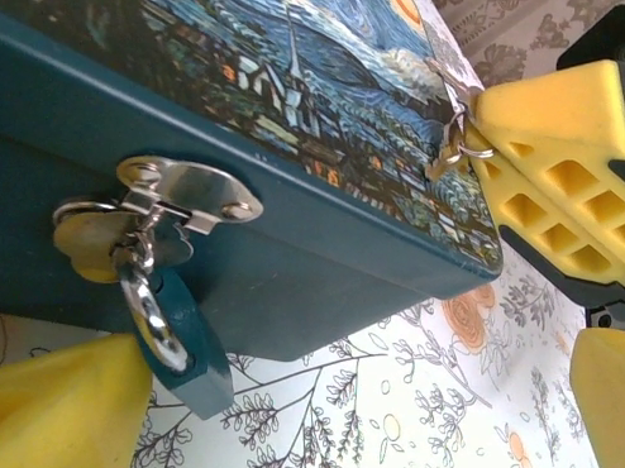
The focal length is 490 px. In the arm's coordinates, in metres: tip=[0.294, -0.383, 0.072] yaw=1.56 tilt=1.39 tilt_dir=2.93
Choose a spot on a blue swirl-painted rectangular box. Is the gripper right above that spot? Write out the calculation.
Blue swirl-painted rectangular box: pixel (192, 14)
Going straight down, the gripper lands at: (190, 432)
Offset right in the picture ≈ -0.059 m
Offset up in the picture ≈ 0.024 m
Picture right, in the arm's axes = (cos(yaw), sin(yaw)) = (cos(1.56), sin(1.56)) = (0.011, 1.000)
Picture up, in the arm's axes = (-sin(yaw), cos(yaw)) = (-1.000, 0.011)
Move = offset right * picture right + offset up * picture up = -0.059 * (0.011, 1.000) + 0.024 * (-1.000, 0.011) = (-0.025, -0.059) m
Goal = tip + move = (0.294, -0.383) + (-0.025, -0.059) = (0.269, -0.442) m
Length of the move = sqrt((-0.025)^2 + (-0.059)^2) = 0.064 m
Lined up (within 0.02 m)? 0.064 >= 0.02, so no
